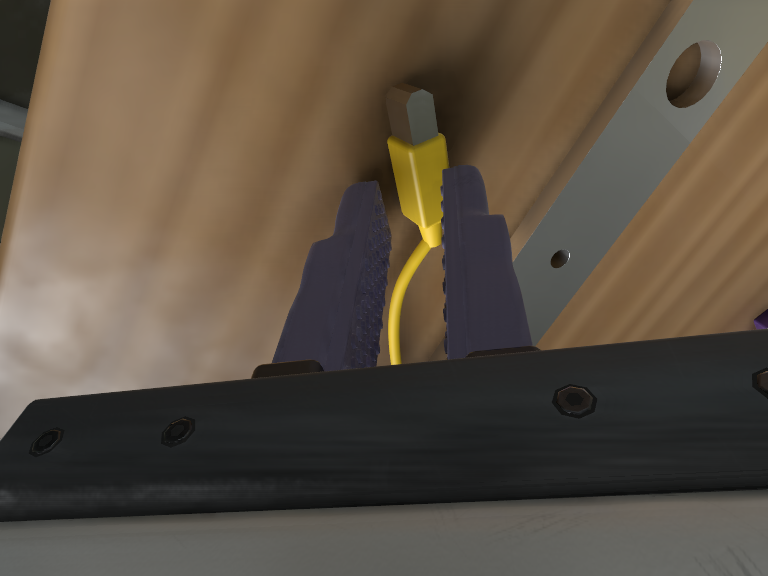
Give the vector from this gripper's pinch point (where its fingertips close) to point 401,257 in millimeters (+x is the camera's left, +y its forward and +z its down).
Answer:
(3, 22, 14)

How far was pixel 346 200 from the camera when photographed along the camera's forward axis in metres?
0.139

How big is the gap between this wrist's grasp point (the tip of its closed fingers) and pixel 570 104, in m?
0.060

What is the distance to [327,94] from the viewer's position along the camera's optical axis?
136mm

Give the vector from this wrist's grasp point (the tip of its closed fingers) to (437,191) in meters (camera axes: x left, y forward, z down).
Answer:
(-0.006, -0.005, -0.003)

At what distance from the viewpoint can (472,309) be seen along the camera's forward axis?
92mm

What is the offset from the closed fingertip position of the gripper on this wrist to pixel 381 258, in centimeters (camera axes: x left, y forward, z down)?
(1.0, -1.4, 1.7)

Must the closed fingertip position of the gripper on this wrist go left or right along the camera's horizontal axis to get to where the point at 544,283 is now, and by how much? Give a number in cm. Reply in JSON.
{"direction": "right", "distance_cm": 5.0}

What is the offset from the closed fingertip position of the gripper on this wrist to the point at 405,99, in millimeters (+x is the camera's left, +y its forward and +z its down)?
(4, -20, -24)

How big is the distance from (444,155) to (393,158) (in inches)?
0.59

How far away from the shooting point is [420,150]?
5.38 inches

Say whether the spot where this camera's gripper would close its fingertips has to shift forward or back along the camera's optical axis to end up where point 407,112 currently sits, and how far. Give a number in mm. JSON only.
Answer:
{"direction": "back", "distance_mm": 20}

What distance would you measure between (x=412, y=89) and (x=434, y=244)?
48 millimetres

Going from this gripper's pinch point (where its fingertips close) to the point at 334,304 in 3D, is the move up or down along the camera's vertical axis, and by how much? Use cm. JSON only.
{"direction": "down", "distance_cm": 2.8}

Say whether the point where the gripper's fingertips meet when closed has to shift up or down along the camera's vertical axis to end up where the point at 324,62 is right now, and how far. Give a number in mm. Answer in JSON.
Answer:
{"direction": "up", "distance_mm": 34}

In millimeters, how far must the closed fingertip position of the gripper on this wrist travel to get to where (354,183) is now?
19

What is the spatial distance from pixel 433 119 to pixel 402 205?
1.16 inches

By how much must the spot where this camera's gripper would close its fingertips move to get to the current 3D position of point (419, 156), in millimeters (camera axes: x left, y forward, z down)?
(0, -13, -11)

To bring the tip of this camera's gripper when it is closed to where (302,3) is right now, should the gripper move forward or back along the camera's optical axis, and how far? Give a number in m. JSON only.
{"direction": "back", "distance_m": 0.027}

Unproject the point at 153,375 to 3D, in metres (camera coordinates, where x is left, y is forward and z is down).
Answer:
(0.076, 0.167, 0.029)
